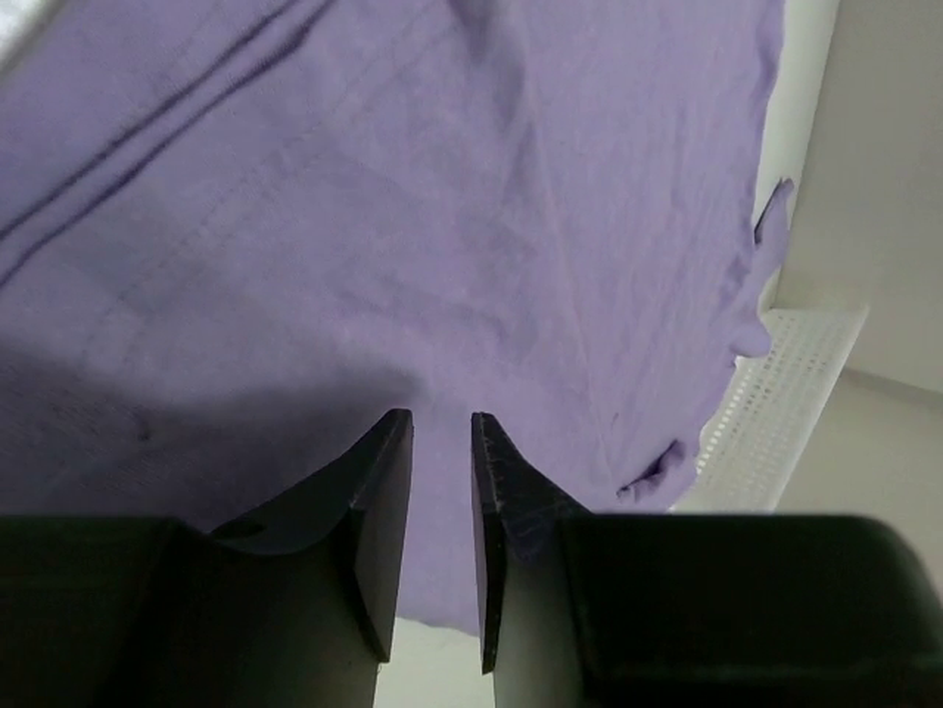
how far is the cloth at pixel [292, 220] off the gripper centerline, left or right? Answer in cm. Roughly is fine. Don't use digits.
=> Three centimetres left.
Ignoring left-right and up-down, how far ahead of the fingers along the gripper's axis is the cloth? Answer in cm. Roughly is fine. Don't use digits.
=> One centimetre.
